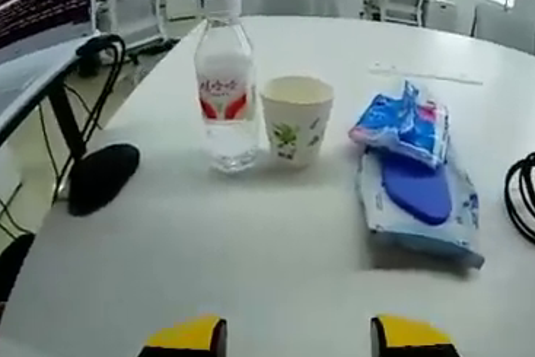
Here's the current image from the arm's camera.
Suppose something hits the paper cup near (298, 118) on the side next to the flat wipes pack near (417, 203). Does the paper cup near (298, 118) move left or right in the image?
left

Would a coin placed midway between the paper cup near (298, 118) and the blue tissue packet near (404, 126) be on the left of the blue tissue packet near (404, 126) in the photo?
yes

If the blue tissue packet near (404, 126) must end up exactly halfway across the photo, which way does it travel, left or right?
left

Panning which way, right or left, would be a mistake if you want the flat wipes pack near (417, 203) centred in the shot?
left

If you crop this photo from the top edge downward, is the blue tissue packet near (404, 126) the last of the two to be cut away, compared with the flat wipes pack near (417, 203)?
no

